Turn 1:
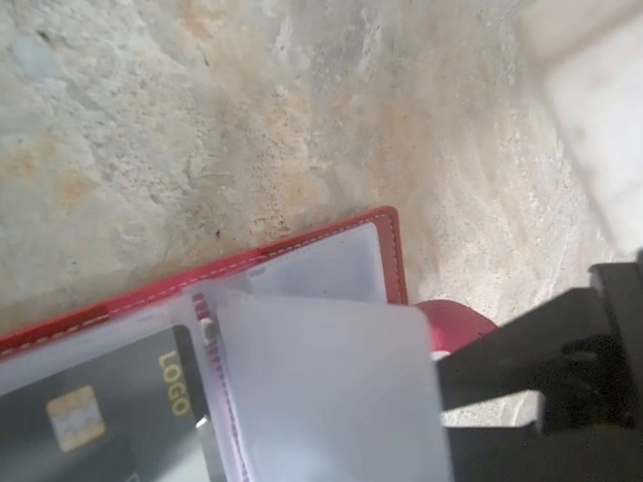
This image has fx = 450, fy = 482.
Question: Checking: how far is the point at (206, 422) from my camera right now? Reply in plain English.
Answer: The range from the camera to the point at (206, 422) is 121 millimeters.

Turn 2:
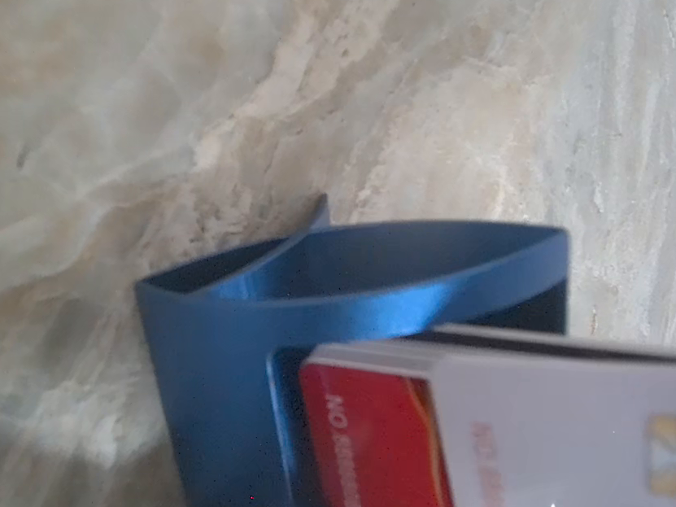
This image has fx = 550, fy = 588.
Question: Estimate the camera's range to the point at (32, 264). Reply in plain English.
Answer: The depth of the point at (32, 264) is 67 millimeters.

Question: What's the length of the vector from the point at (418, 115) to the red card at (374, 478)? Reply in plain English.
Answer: distance from the point at (418, 115) to the red card at (374, 478) is roughly 79 millimeters

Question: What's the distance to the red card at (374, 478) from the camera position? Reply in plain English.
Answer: The scene depth at the red card at (374, 478) is 81 millimeters.

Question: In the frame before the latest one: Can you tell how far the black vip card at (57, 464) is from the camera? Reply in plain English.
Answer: The range from the camera to the black vip card at (57, 464) is 100 millimeters.

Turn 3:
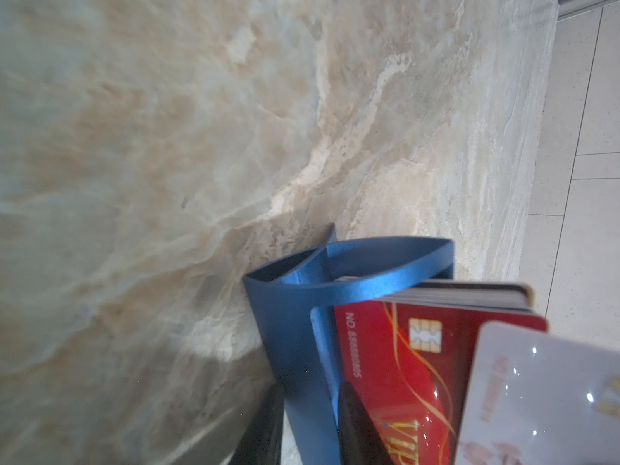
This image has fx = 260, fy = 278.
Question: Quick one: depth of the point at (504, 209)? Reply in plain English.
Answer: The point at (504, 209) is at a depth of 311 millimeters.

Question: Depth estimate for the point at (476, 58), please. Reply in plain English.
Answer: In this image, the depth of the point at (476, 58) is roughly 197 millimeters.

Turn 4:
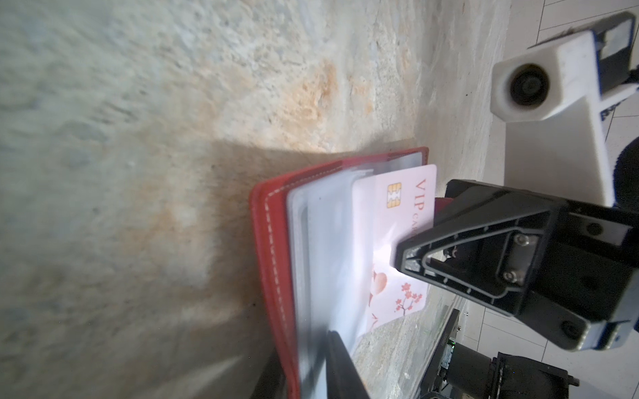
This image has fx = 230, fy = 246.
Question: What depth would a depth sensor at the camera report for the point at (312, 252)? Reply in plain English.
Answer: Seen from the camera, the point at (312, 252) lies at a depth of 79 millimeters.

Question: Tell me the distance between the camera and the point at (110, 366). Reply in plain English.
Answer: The distance between the lens and the point at (110, 366) is 46 millimeters.

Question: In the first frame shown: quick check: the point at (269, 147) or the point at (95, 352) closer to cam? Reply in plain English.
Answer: Looking at the point at (269, 147) and the point at (95, 352), the camera sits closer to the point at (95, 352).

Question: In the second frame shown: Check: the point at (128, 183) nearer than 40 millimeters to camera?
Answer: No.

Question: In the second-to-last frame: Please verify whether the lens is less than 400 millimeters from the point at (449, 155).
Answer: Yes.

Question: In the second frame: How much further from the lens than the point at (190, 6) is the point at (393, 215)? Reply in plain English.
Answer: The range offset of the point at (393, 215) beyond the point at (190, 6) is 49 millimeters.

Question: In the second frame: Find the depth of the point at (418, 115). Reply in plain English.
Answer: Measured from the camera, the point at (418, 115) is 131 millimeters away.

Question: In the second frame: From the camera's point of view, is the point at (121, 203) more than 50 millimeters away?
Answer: Yes.

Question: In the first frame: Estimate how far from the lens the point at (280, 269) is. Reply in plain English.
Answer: The depth of the point at (280, 269) is 134 millimeters.

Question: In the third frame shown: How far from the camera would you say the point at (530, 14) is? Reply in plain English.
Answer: The point at (530, 14) lies at roughly 288 millimeters from the camera.

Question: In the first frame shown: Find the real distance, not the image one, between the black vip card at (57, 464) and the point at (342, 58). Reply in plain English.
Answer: The Euclidean distance from the black vip card at (57, 464) to the point at (342, 58) measures 130 millimeters.

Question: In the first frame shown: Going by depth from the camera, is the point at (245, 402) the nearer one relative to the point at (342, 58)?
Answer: Yes.

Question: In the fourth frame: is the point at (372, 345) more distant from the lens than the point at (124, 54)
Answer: Yes.

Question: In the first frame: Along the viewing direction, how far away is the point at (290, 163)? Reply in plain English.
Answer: Seen from the camera, the point at (290, 163) lies at a depth of 139 millimeters.

